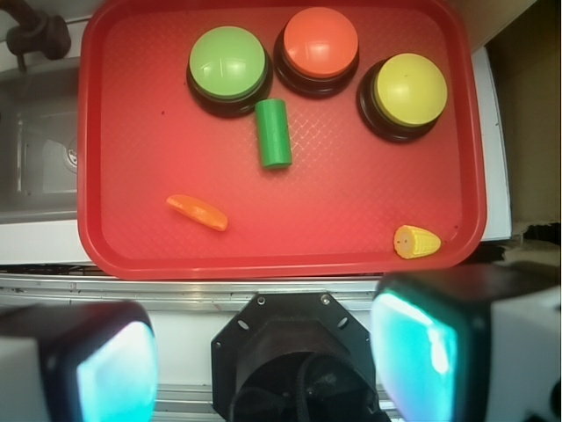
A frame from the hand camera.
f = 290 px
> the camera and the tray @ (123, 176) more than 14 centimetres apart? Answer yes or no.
Yes
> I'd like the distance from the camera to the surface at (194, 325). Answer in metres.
Roughly 0.292 metres
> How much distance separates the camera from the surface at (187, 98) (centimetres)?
Roughly 29.3 centimetres
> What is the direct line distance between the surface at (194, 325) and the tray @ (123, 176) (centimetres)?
Roughly 16.8 centimetres
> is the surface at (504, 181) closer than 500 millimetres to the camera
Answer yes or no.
Yes
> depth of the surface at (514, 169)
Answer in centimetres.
Roughly 29.4 centimetres
